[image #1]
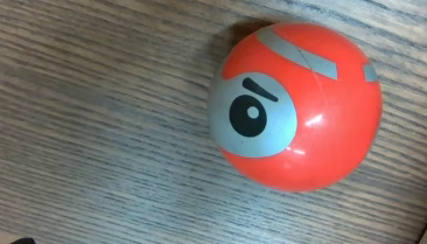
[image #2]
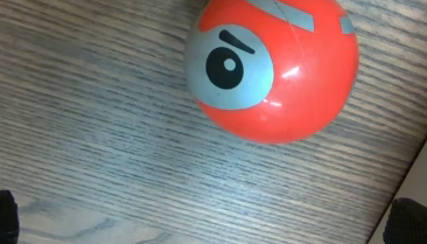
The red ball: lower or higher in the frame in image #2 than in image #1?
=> higher
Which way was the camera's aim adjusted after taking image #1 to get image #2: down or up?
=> down
